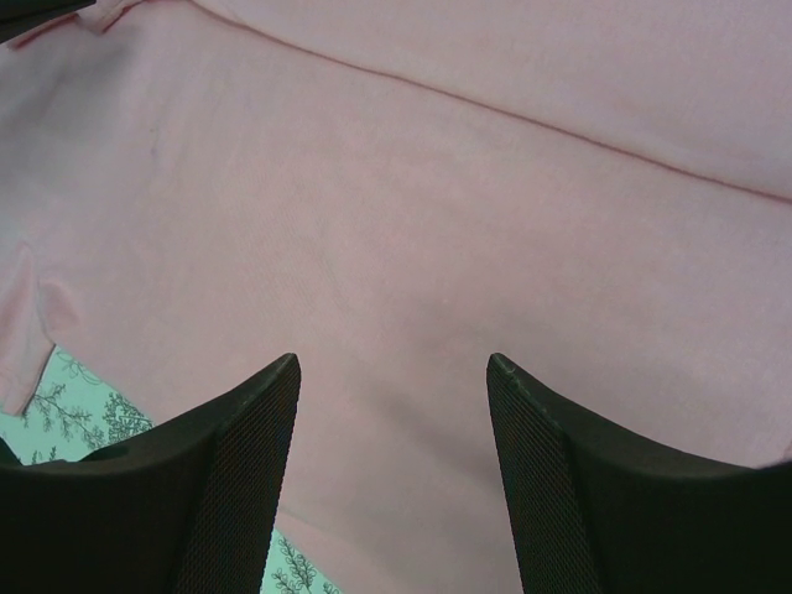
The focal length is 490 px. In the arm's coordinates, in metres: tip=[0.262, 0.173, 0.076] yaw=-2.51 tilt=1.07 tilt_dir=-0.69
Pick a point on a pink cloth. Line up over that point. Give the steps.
Pink cloth: pixel (229, 198)
Going straight down, the gripper lands at: (454, 367)
Offset right in the picture ≈ -0.126 m
Offset up in the picture ≈ 0.091 m
Picture right, in the arm's axes = (cos(yaw), sin(yaw)) = (cos(-2.51), sin(-2.51)) = (-0.807, -0.590)
Picture up, in the arm's axes = (-sin(yaw), cos(yaw)) = (0.590, -0.807)
Move = offset right × picture right + offset up × picture up = -0.126 × (-0.807, -0.590) + 0.091 × (0.590, -0.807) = (0.155, 0.001) m
New position = tip + move = (0.262, 0.173) + (0.155, 0.001) = (0.417, 0.174) m
Distance to move = √(0.155² + 0.001²) = 0.155 m
Lined up before the move (within 0.02 m)? 0.155 ≥ 0.02, so no
